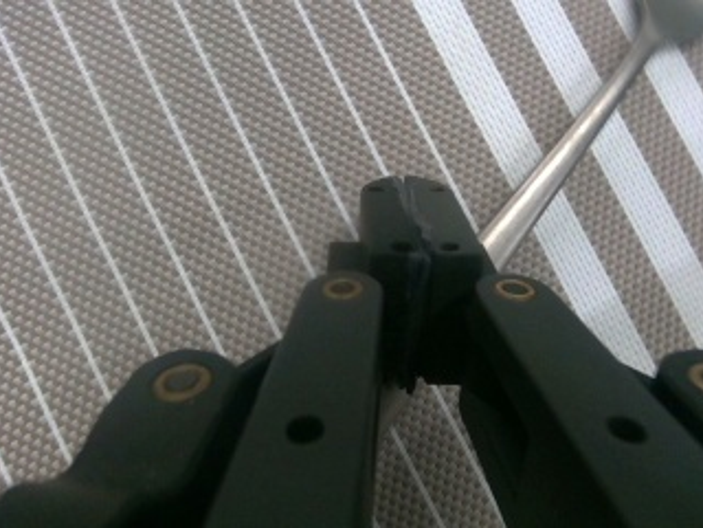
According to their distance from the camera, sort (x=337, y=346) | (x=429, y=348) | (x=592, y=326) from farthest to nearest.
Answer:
(x=592, y=326) > (x=429, y=348) > (x=337, y=346)

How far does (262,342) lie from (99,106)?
0.063 meters

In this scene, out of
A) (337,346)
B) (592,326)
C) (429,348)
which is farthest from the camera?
(592,326)

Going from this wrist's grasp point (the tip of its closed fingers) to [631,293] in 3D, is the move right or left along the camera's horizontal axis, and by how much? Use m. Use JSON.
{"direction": "right", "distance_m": 0.056}

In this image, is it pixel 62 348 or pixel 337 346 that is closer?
pixel 337 346

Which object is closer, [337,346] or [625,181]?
[337,346]

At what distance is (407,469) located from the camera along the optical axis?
0.103 m

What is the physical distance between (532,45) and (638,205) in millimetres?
46

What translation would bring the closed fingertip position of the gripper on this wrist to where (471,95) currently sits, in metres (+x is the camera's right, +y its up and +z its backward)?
(0.019, 0.035, -0.003)

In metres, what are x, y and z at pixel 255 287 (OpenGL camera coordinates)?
(-0.021, -0.005, -0.105)

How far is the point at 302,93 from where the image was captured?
0.109 meters

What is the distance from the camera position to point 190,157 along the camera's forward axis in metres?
0.106

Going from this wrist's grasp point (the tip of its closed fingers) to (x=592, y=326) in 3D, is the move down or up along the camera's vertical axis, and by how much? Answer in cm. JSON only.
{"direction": "down", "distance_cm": 1.9}

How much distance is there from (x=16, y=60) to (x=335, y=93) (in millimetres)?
70

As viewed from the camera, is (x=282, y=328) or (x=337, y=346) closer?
(x=337, y=346)

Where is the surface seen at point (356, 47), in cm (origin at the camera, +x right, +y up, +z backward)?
(0.1, 5.0, -11.0)

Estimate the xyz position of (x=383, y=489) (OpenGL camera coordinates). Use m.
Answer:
(0.007, -0.049, -0.102)

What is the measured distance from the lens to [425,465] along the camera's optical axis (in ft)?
0.338

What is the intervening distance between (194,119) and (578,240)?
92 mm

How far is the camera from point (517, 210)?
107 millimetres

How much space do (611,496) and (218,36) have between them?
0.112 m

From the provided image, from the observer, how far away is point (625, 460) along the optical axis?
47 millimetres

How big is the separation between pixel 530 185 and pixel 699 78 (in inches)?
2.08

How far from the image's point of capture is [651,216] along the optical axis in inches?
4.33

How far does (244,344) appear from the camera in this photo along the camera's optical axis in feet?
0.341

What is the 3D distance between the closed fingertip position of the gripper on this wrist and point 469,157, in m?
0.027

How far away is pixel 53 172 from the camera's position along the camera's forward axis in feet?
0.343
